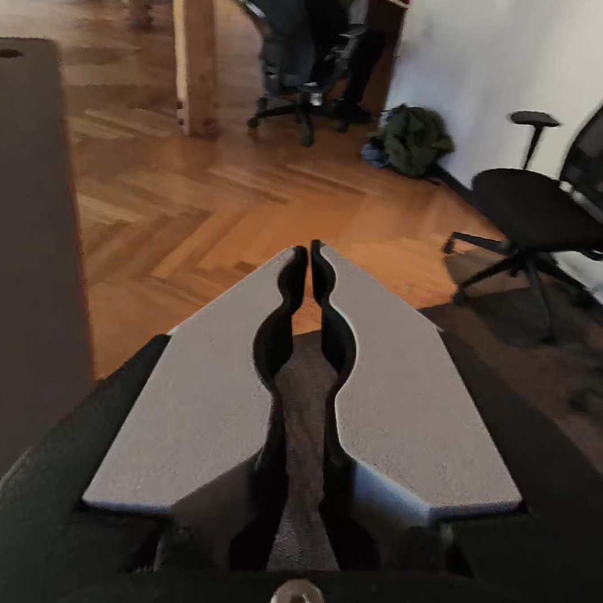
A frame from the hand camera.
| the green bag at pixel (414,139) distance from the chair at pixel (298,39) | 88.2 centimetres |
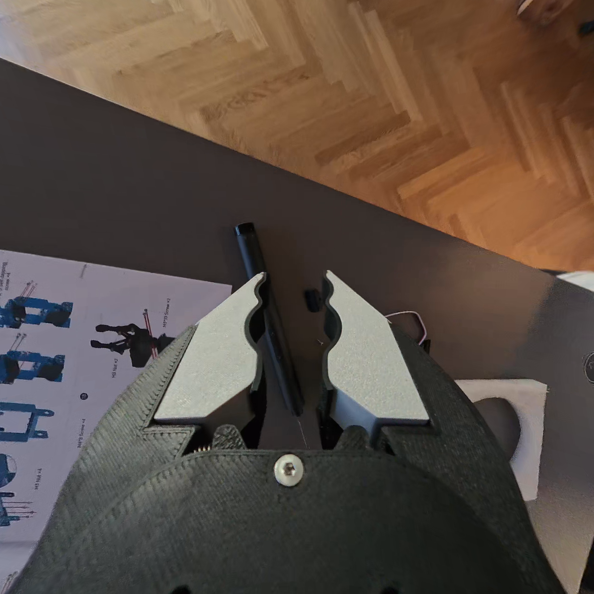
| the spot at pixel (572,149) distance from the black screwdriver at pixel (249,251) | 236.4 centimetres |
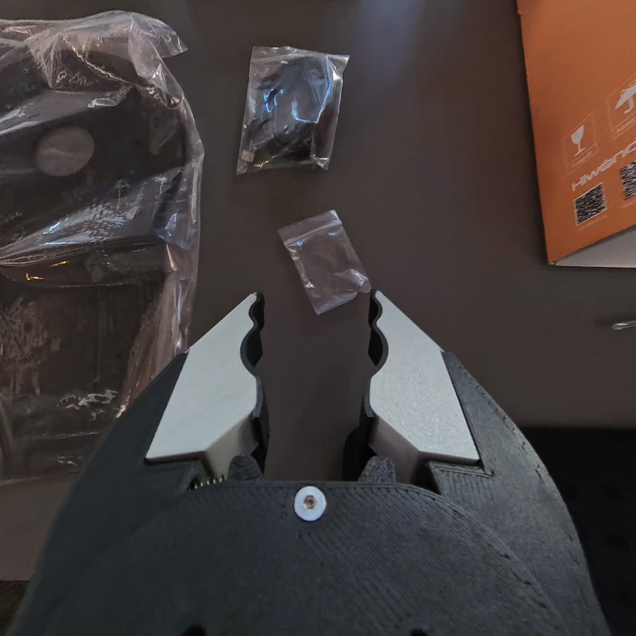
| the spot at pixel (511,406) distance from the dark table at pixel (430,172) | 16.1 centimetres |
